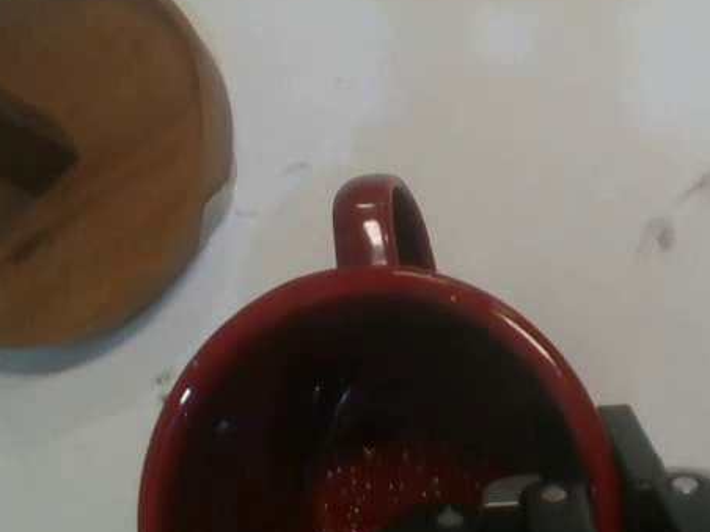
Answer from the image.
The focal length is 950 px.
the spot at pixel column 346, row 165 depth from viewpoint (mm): 332
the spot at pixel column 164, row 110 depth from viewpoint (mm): 352
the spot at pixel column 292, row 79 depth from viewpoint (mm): 347
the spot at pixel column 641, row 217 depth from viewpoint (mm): 290
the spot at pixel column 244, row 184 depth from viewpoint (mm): 346
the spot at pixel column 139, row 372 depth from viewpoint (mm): 346
